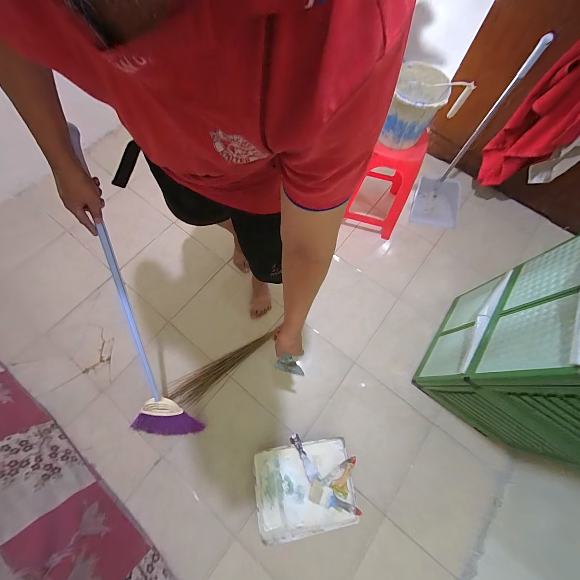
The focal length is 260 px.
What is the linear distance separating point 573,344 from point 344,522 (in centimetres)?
91.1

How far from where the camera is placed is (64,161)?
0.46 meters

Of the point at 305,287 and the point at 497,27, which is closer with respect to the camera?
the point at 305,287

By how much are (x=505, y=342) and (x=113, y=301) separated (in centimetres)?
154.1

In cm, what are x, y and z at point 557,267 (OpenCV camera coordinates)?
(76.7, -6.3, 74.0)

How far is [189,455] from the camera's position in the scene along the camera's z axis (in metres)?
1.03

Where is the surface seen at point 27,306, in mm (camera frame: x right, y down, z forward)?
(-1313, 82, 1288)

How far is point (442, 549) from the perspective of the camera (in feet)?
3.28

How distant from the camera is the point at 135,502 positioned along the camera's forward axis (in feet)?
3.07

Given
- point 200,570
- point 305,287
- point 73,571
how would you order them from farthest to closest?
point 200,570 → point 73,571 → point 305,287

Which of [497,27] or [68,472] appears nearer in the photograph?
[68,472]

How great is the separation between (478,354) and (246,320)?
0.90 metres

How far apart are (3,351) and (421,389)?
1782 mm

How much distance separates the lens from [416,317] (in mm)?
1282

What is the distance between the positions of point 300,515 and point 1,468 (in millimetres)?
977

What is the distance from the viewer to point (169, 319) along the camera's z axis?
3.993ft

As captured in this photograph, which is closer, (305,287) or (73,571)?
(305,287)

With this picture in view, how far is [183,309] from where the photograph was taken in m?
1.24

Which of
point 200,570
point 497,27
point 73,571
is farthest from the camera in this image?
point 497,27

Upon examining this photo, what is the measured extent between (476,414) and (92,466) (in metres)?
1.43

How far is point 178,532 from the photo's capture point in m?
0.92

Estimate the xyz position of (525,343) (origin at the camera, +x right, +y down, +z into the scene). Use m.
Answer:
(0.600, 0.135, 0.655)

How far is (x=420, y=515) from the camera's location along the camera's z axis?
3.368 feet
